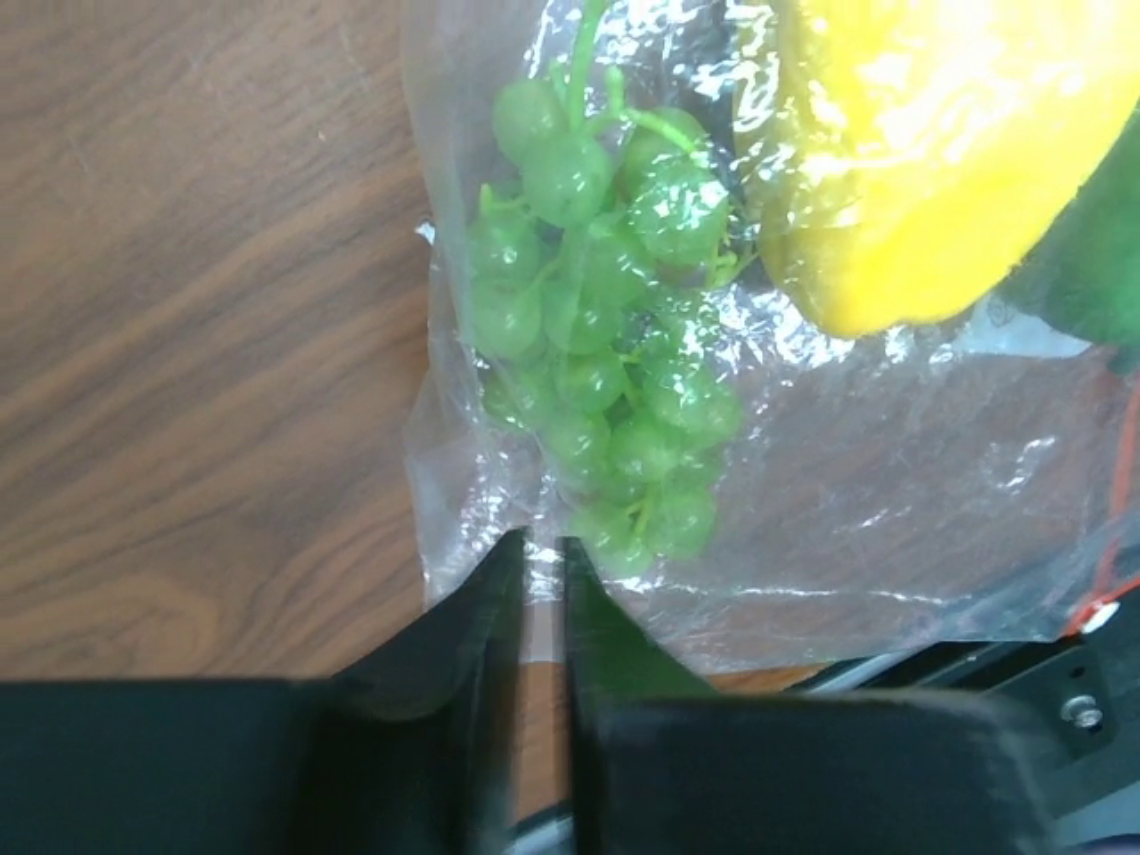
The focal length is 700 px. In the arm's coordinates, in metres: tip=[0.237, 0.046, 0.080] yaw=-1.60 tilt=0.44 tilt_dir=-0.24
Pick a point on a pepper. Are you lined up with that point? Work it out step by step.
Pepper: at (916, 138)
Going straight down, the gripper lands at: (532, 454)
Gap right in the picture ≈ 0.072 m
Gap up in the picture ≈ 0.082 m
Picture right, in the arm's axes = (cos(yaw), sin(yaw)) = (cos(-1.60), sin(-1.60)) = (-0.029, -1.000)
Picture up, in the arm's axes = (-sin(yaw), cos(yaw)) = (1.000, -0.029)
Move = gap right × picture right + gap up × picture up = 0.072 × (-0.029, -1.000) + 0.082 × (1.000, -0.029) = (0.080, -0.074) m
Goal = tip + move = (0.237, 0.046) + (0.080, -0.074) = (0.317, -0.028) m
Length of the move = √(0.080² + (-0.074)²) = 0.109 m
Lined up (within 0.02 m)? 0.109 ≥ 0.02, so no
